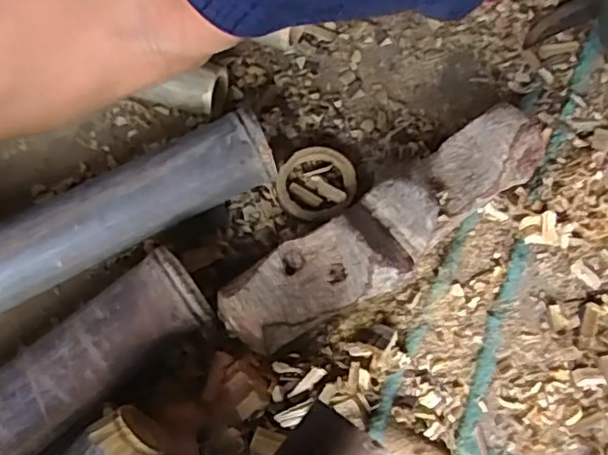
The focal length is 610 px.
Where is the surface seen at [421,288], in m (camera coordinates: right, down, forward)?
(0.112, 0.058, 0.576)

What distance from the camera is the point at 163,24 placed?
250 millimetres

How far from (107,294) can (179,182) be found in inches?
4.52

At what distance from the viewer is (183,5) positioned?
244 millimetres

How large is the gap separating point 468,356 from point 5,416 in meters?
0.395

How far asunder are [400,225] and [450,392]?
0.513ft

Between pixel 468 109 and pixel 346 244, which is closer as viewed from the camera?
pixel 346 244

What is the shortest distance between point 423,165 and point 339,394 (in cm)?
22.7

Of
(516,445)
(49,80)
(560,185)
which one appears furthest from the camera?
(560,185)

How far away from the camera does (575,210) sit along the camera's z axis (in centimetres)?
58.7

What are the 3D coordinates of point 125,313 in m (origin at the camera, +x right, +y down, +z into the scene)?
(-0.148, 0.071, 0.501)

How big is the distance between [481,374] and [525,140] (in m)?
0.218

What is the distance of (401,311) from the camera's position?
22.42 inches

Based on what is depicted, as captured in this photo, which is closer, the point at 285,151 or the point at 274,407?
the point at 274,407

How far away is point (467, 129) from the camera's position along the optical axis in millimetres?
581

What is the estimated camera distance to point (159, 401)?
0.547 meters

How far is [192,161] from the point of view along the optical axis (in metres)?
0.542

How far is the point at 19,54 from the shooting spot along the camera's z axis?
0.812ft

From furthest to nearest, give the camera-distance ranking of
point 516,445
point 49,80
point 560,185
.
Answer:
1. point 560,185
2. point 516,445
3. point 49,80

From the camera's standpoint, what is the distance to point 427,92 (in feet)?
2.125

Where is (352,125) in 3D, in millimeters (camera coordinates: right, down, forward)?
(51, -108, 637)

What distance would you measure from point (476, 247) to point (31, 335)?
437 millimetres

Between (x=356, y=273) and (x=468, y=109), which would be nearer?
(x=356, y=273)
